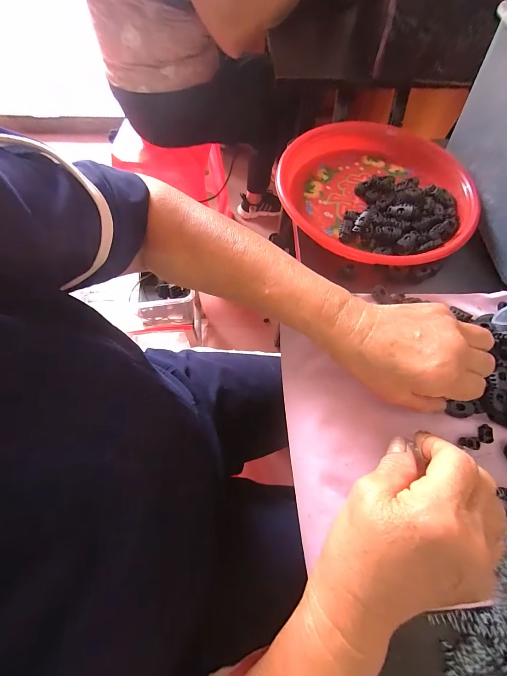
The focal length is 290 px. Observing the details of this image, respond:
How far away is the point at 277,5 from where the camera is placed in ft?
2.002

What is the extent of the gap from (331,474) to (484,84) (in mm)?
475

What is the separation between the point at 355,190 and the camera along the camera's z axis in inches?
14.75

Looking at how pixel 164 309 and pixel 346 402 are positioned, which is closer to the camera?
pixel 346 402

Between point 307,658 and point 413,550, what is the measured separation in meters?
0.088

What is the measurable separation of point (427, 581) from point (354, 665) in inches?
2.43

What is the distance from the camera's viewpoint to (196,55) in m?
0.678

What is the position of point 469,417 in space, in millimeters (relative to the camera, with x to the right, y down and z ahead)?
(191, 70, 254)

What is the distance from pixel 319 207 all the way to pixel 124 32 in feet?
2.080

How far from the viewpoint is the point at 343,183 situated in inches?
15.07

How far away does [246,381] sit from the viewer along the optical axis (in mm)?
445

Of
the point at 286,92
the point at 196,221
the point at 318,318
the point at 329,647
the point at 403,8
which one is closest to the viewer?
the point at 329,647

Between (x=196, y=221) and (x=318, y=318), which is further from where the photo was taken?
(x=196, y=221)

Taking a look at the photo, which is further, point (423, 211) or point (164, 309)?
point (164, 309)

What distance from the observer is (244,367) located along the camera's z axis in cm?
46.5

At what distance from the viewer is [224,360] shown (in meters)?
0.462

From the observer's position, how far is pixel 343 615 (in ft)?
0.528

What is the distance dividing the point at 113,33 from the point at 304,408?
854mm

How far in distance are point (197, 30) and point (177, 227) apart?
67.4 centimetres

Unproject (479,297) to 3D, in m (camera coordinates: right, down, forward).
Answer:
(0.245, -0.044, 0.311)

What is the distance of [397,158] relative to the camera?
41.3cm

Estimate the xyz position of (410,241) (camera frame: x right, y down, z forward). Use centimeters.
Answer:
(17.7, -10.9, 32.4)

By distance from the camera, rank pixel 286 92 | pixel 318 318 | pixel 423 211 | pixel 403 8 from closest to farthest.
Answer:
pixel 318 318 < pixel 423 211 < pixel 403 8 < pixel 286 92
